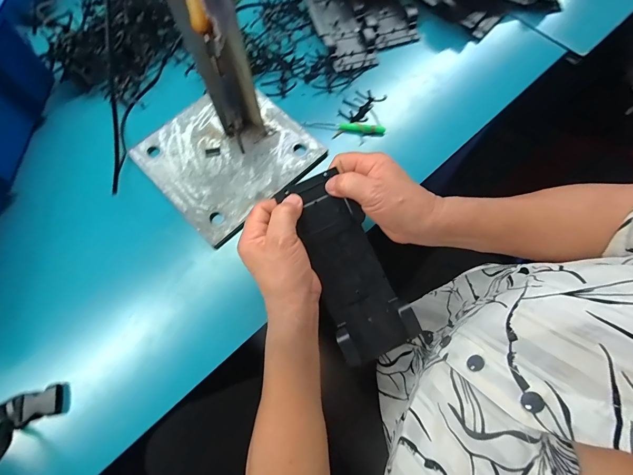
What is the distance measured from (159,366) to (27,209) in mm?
305

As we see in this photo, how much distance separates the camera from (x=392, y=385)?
1.318ft

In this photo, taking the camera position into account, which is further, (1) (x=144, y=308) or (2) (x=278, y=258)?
(1) (x=144, y=308)

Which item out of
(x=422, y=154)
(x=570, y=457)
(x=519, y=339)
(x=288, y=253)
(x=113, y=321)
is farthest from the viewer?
(x=422, y=154)

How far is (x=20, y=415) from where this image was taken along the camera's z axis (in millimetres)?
325

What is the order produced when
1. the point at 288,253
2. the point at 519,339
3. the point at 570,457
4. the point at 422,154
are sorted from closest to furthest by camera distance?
the point at 570,457 < the point at 519,339 < the point at 288,253 < the point at 422,154

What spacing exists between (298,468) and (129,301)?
26.7cm

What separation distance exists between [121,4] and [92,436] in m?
0.551

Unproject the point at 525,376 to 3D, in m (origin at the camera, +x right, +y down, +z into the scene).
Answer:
(0.140, 0.094, 0.214)

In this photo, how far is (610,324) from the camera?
193mm

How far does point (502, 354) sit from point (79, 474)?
40.7cm

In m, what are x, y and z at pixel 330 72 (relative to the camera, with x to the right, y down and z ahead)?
(0.021, -0.243, 0.469)

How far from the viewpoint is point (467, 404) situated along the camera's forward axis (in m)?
0.227

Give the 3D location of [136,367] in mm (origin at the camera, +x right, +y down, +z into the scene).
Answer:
(-194, 140, 342)

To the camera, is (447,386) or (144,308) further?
(144,308)

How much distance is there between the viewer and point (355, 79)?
18.87 inches

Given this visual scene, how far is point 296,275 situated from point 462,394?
16.0 centimetres

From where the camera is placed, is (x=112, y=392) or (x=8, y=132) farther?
(x=8, y=132)

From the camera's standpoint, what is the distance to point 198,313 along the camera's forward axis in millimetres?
363

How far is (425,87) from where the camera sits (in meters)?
0.457

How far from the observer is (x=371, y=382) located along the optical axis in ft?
1.327

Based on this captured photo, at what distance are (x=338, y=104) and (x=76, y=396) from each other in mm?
481

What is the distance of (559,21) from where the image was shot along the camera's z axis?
51.8cm
